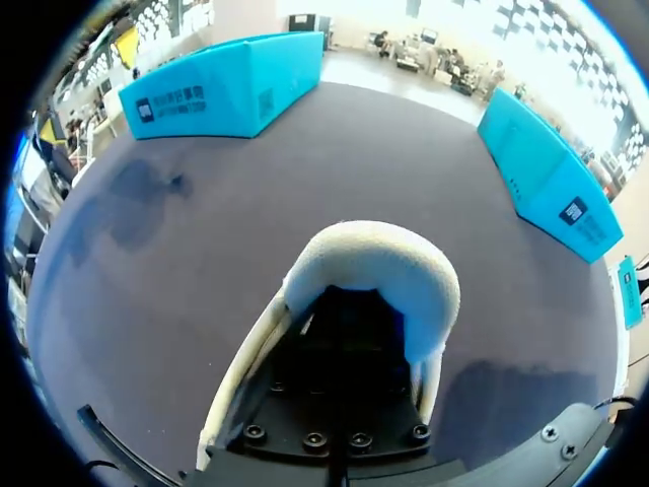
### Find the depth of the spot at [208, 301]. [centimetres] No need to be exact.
14

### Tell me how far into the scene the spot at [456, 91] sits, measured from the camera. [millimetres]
3825

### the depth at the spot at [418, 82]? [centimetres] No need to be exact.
342

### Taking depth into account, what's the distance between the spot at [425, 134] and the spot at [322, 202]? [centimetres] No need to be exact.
25

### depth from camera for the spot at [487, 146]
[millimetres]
344

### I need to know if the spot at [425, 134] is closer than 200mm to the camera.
No.

